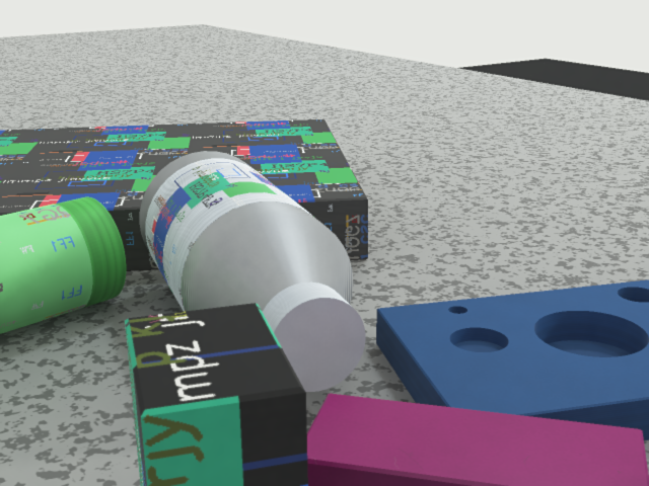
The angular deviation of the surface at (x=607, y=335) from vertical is 0°.
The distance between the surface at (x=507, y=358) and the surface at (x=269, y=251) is 8.3 cm.
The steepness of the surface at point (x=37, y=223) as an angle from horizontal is 25°.
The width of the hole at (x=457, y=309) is 0.7 cm.
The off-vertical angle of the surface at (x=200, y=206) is 56°.
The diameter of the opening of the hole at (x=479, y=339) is 1.9 cm.
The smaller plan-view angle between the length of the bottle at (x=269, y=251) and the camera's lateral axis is 69°.
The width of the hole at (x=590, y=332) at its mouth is 3.7 cm.
